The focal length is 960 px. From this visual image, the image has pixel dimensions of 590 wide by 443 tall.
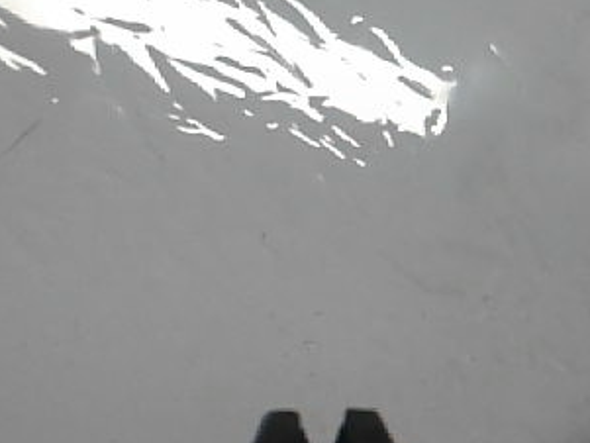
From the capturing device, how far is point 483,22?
1.067 feet

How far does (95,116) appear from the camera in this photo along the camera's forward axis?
0.838 ft

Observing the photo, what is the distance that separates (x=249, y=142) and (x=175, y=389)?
72 mm

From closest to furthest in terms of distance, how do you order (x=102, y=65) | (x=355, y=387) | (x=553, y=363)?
1. (x=102, y=65)
2. (x=355, y=387)
3. (x=553, y=363)

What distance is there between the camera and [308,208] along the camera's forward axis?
282 millimetres

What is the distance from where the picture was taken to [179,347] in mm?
257

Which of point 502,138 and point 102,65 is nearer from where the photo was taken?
point 102,65

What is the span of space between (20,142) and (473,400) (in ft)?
0.51

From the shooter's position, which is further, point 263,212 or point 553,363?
point 553,363

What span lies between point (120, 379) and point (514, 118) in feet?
0.53

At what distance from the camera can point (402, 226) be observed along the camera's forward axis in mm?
297

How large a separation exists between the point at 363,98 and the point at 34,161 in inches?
4.06

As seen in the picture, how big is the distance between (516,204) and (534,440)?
76 millimetres

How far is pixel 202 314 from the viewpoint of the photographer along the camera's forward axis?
261 millimetres

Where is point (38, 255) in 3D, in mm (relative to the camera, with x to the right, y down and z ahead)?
(-64, 8, 243)

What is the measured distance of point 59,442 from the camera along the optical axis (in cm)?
23.9

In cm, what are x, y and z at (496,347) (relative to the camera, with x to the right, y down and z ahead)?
(6.4, 4.0, 30.7)

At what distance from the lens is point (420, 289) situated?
29.6cm

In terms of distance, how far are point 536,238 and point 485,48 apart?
2.61 inches

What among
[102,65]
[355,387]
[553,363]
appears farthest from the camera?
[553,363]

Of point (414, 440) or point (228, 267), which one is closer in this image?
point (228, 267)

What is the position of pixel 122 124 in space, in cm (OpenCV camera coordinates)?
(-4.6, -2.6, 25.8)

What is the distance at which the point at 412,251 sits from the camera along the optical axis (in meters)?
0.30
